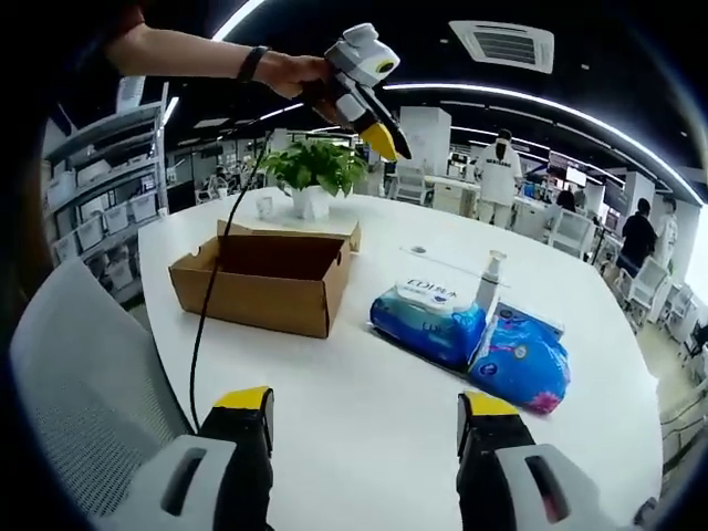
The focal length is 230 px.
1. If you measured straight from the small white pump bottle near (489, 282) to the potted plant near (313, 177) with a ruler, what would you get? [cm]
66.2
2. Can you measure the round white table near (365, 443) to the point at (214, 172)? [cm]
696.8
3. What distance is the small white pump bottle near (489, 282) from the camera at? [cm]
30.8
4. Along the viewing direction, how far away is the potted plant near (313, 177)? [cm]
72.6
5. Out of the round white table near (365, 443) and the open brown cardboard shoe box near (266, 282), which is closer in?
round white table
6. How far is the point at (214, 172) from where the picture was taken? [cm]
479.2
